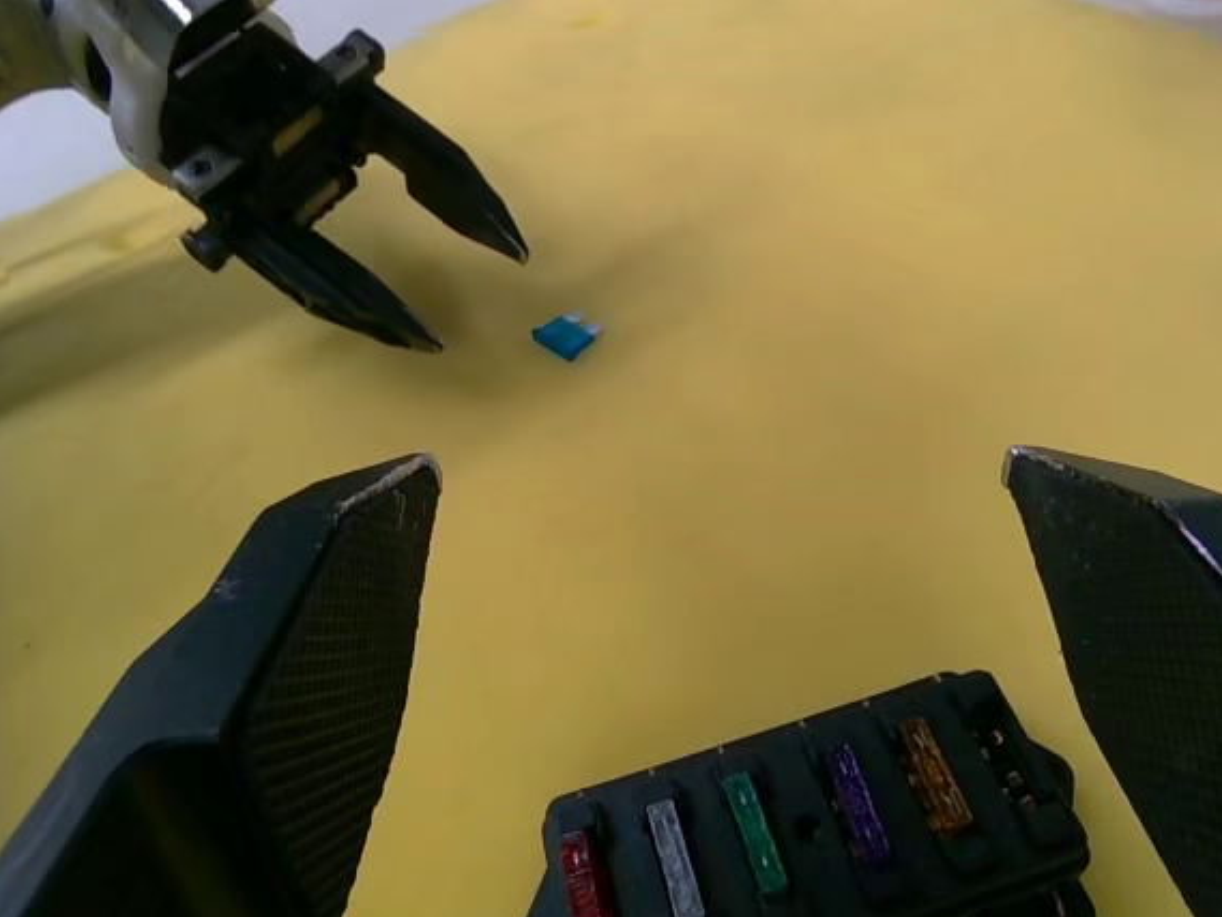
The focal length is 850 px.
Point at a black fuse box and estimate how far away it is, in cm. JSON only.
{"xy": [909, 806], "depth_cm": 14.6}
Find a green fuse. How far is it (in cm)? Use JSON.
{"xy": [769, 877], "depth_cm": 13.8}
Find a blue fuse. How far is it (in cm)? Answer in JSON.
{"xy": [565, 336], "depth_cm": 28.1}
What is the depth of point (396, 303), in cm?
25.3
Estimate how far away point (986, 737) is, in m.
0.155
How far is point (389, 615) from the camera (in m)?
0.085
